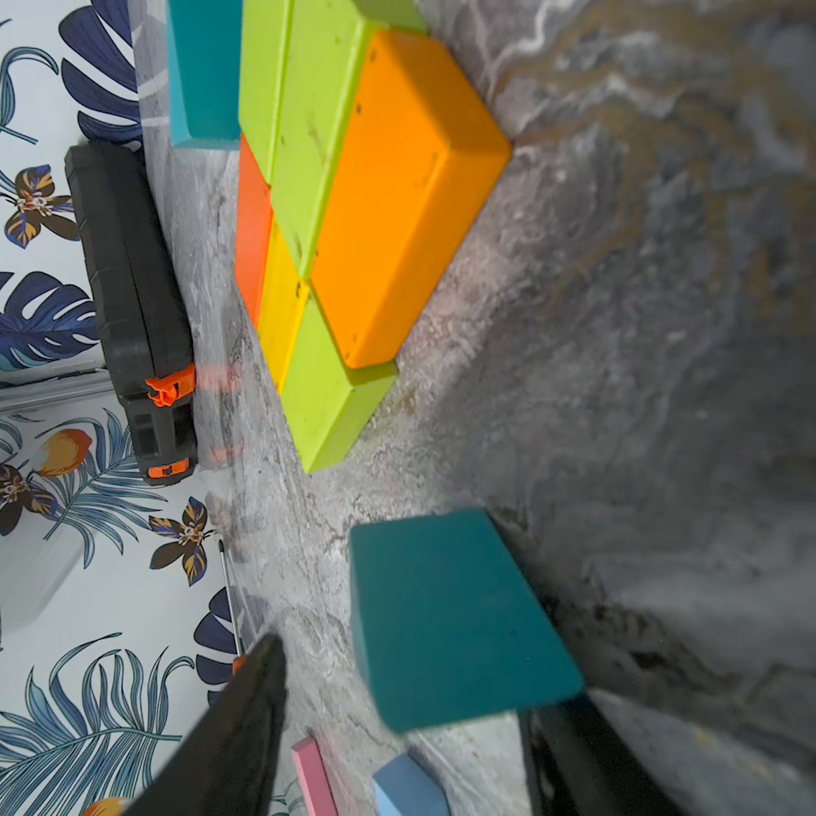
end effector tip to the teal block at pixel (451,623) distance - 2.9 cm
